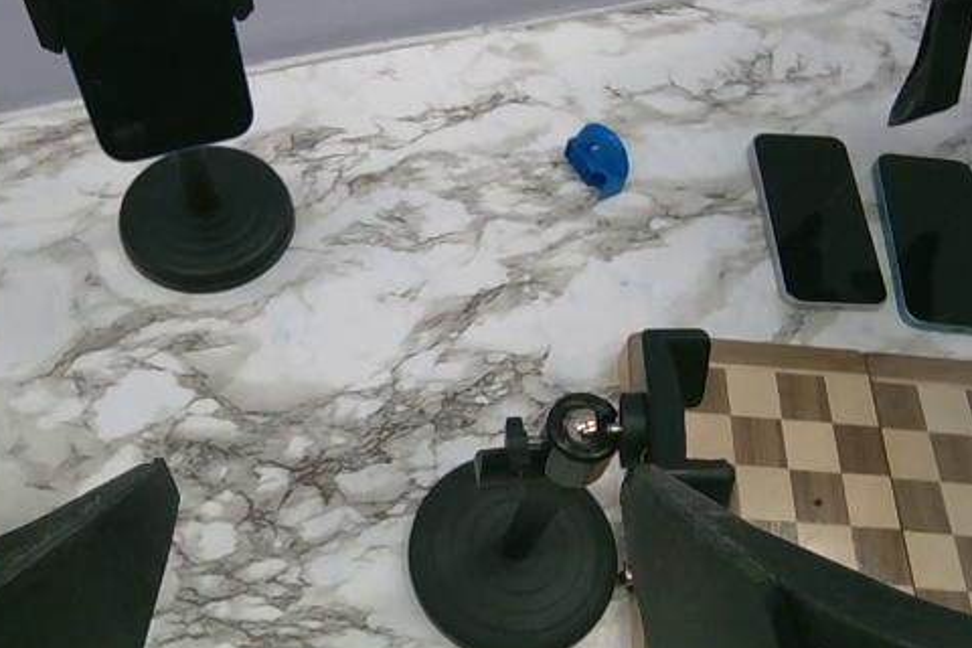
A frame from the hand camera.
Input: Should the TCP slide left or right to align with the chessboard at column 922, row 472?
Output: Right
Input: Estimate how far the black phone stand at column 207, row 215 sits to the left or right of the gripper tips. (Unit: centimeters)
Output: Left 13.6 centimeters
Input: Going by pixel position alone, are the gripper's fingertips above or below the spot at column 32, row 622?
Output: Above
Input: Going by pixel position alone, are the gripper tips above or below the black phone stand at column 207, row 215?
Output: Below
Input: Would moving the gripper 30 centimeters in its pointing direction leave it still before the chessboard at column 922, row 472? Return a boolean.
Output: False
